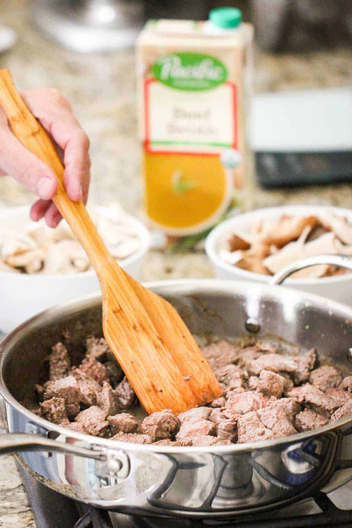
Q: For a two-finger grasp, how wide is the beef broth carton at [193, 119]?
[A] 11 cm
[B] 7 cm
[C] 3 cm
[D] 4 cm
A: A
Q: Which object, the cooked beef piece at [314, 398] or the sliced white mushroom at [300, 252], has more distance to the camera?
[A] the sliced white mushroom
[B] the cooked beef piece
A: A
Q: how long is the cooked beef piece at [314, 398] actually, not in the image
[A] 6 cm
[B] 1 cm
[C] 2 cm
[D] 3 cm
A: D
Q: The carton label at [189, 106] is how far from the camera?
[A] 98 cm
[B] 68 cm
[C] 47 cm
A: A
